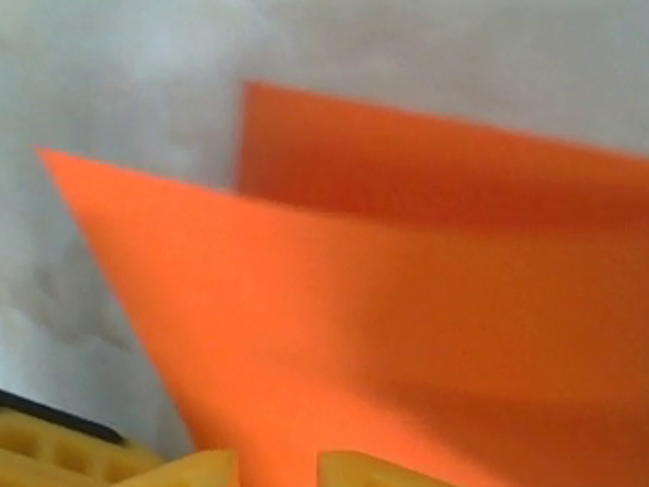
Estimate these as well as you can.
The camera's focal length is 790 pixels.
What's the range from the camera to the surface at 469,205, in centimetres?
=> That's 11.4 centimeters.
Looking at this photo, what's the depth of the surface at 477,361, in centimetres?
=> 11.4 centimeters.
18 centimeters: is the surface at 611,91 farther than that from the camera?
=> No.
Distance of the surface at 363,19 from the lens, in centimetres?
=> 12.3 centimeters, roughly.
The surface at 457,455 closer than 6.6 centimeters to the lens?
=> No.
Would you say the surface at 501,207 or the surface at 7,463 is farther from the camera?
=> The surface at 7,463, I'd say.
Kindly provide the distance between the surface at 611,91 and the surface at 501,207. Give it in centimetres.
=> Close to 2.2 centimeters.
